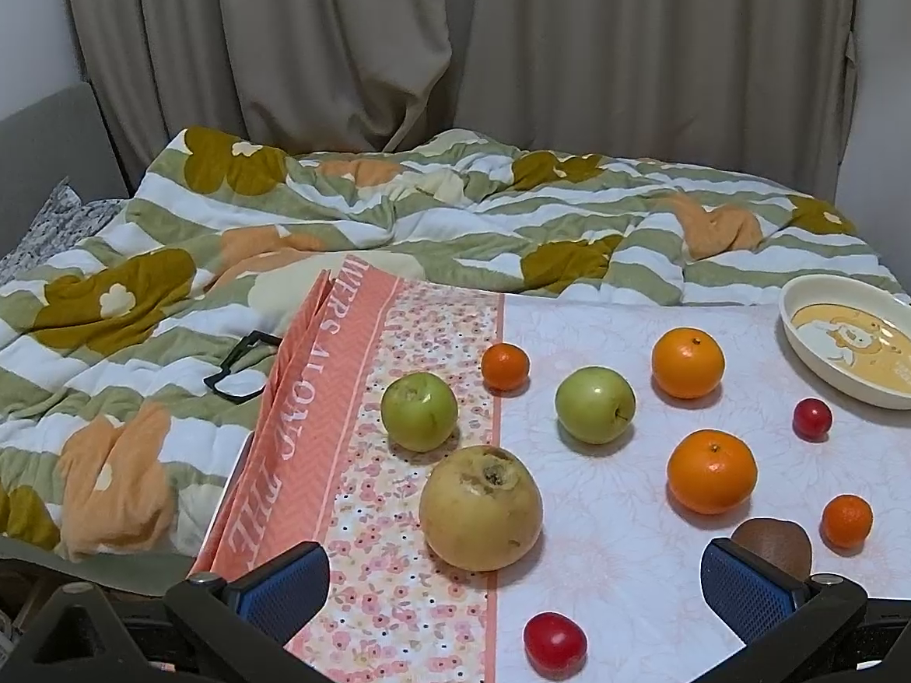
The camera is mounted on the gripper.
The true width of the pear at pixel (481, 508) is 0.07 m.
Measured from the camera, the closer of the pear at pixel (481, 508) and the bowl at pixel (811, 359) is the pear.
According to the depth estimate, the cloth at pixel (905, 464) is 0.40 m from the camera.
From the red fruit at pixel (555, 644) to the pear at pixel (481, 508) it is 0.08 m.
